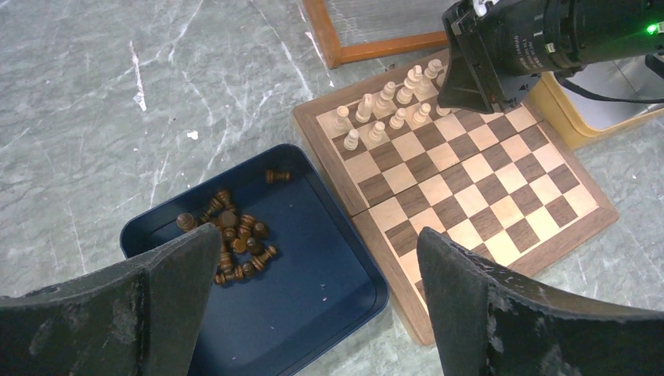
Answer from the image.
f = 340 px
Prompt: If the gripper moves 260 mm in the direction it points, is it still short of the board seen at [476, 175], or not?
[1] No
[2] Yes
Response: [1]

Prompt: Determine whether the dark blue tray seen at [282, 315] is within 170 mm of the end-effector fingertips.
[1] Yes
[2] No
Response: [2]

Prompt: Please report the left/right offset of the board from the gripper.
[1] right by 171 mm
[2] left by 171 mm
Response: [1]

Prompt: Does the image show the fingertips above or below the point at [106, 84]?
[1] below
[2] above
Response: [1]

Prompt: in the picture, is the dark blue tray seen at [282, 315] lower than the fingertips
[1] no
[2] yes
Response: [2]

